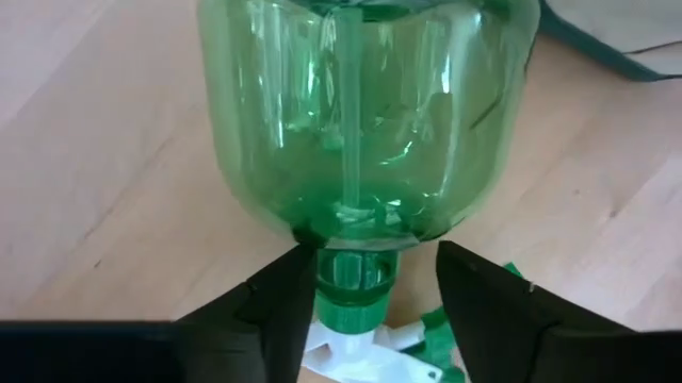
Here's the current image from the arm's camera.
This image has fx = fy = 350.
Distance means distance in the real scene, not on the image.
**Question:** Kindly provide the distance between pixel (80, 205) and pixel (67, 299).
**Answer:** approximately 4.2 cm

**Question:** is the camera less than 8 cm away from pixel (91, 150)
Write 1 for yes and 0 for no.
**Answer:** 0

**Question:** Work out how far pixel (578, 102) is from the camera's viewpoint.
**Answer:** approximately 15.4 cm

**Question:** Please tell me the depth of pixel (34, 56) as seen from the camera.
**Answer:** approximately 13.6 cm

